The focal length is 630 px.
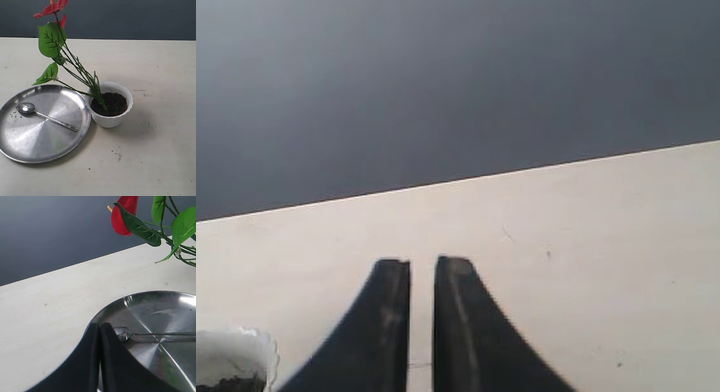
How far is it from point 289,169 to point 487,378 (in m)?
1.091

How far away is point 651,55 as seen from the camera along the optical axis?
90.8 cm

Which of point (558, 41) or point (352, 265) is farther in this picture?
point (558, 41)

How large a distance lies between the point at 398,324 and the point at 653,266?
45.6cm

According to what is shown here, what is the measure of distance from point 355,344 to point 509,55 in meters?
0.894

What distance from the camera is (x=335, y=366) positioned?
0.081 metres

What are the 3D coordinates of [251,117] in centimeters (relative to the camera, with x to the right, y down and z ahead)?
(-35.9, -13.6, 108.5)

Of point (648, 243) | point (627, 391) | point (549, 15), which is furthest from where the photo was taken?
point (549, 15)

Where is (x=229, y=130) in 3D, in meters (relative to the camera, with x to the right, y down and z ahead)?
(-0.405, -0.116, 1.108)

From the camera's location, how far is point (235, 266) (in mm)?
700

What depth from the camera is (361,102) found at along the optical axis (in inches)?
40.55

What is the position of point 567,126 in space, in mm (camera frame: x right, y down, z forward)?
(169, -108, 987)

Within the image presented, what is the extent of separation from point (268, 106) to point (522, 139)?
1.427 ft

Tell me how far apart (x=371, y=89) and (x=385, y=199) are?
31.8cm

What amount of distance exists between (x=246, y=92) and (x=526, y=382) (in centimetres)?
106.7

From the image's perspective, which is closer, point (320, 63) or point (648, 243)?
point (648, 243)

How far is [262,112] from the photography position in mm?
1075

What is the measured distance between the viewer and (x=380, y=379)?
3.09 inches

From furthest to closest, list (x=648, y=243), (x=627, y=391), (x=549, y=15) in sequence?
(x=549, y=15)
(x=648, y=243)
(x=627, y=391)

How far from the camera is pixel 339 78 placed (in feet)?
3.332

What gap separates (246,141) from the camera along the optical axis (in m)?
1.114

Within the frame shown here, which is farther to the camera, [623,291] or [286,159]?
[286,159]

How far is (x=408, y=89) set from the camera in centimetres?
100.4
